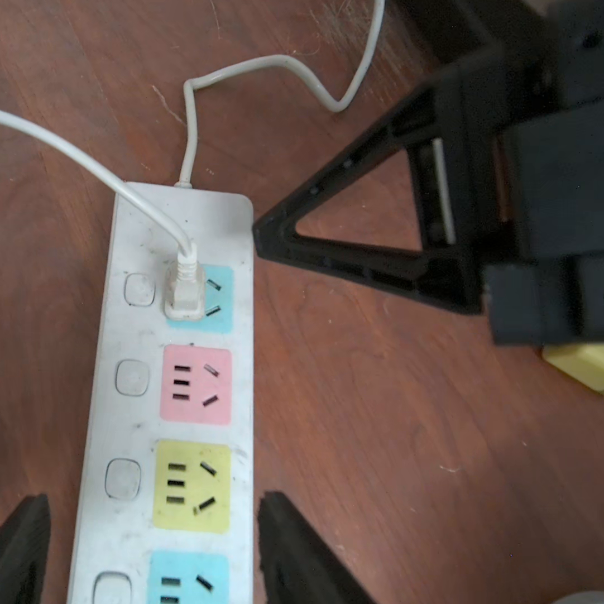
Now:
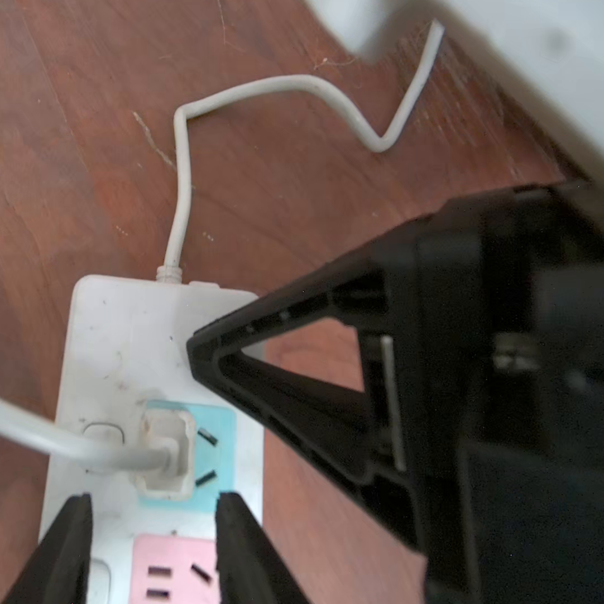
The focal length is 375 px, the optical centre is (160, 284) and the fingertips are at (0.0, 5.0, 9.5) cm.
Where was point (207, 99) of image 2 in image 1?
[208, 75]
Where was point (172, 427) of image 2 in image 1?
[192, 273]
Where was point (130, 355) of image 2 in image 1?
[158, 231]
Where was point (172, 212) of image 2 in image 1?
[183, 152]
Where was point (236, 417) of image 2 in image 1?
[234, 273]
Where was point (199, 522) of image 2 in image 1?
[209, 337]
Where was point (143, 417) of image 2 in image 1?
[168, 270]
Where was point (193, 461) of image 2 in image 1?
[205, 296]
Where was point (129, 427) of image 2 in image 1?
[157, 277]
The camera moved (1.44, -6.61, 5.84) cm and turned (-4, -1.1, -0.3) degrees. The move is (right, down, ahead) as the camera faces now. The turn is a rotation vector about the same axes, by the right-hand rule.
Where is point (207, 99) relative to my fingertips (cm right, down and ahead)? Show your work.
Same point in image 1: (208, 75)
Lens distortion: small, but non-square pixels can throw off triangulation
Depth by eye ≈ 20.1 cm
Right of the camera ≈ 2.5 cm
Down from the camera ≈ -9.3 cm
From the fingertips = (right, down, depth) - fingertips = (2.5, -9.3, 20.1) - (0.0, 5.0, 9.5) = (2.5, -14.3, 10.6) cm
Between the fingers? no
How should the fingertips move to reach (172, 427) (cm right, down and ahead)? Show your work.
Same point in image 1: (192, 273)
Lens distortion: small
Without the rotation = (192, 273) rotated by (4, 1.1, 0.3) degrees = (200, 247)
Disparity in y = 247 - 427 = -180 px
Pixels from centre = 247 - 284 = -37 px
Depth = (focal length × move down - pixels from centre × move ahead) / disparity = (375 × (-6.61) - (-37) × 5.84) / (-180) = (-2478.75 - (-216.08)) / (-180) = -2262.67 / (-180) = 12.6 cm
Right of the camera ≈ 0.4 cm
Down from the camera ≈ 4.5 cm
From the fingertips = (right, down, depth) - fingertips = (0.4, 4.5, 12.6) - (0.0, 5.0, 9.5) = (0.4, -0.5, 3.1) cm
Between the fingers? no
